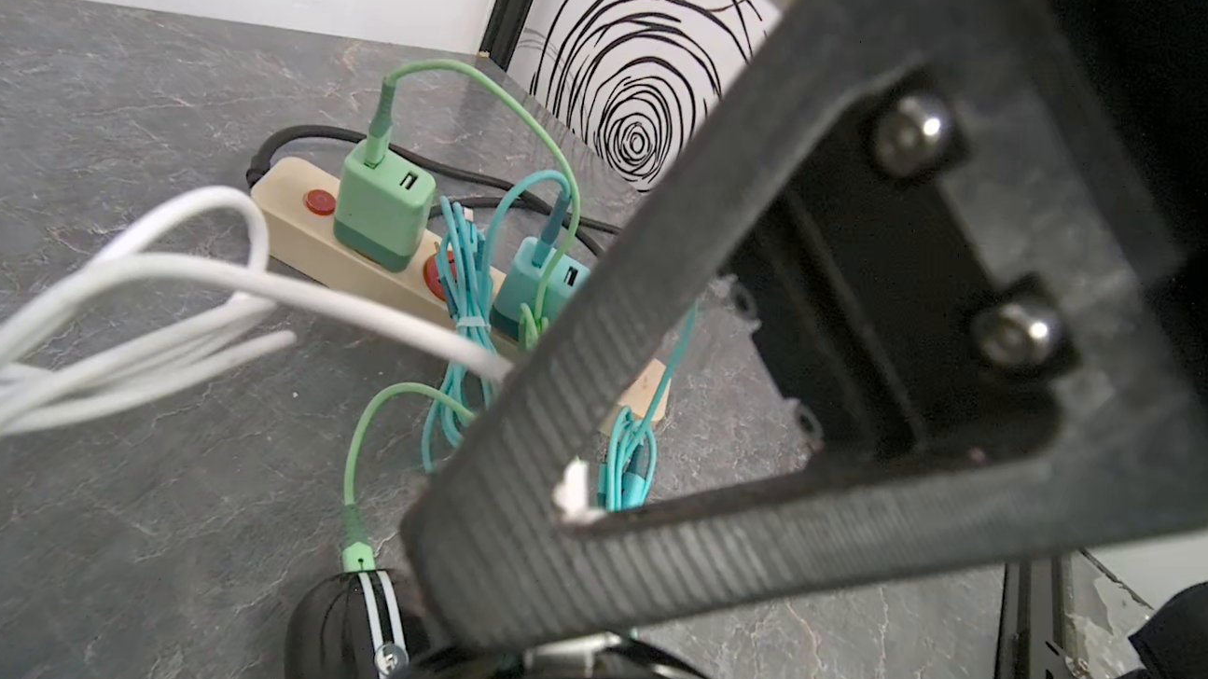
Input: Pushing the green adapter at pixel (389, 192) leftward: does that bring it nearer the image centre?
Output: no
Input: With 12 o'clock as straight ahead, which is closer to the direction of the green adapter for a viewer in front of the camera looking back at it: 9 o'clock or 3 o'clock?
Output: 3 o'clock
